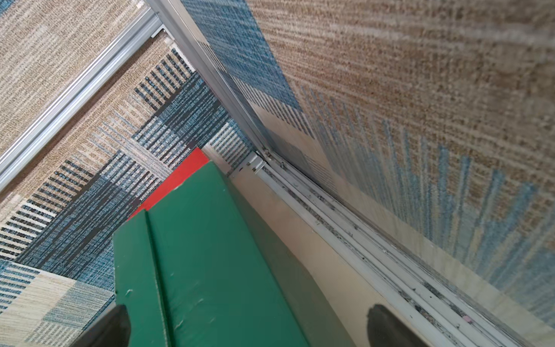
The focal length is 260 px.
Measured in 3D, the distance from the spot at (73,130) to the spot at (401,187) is 55.5 cm.
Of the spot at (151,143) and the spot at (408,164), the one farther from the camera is the spot at (151,143).
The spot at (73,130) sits 45.1 cm from the camera.
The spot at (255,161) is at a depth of 70.8 cm.
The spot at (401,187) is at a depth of 28.7 cm.
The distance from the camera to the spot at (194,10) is 36.4 cm.
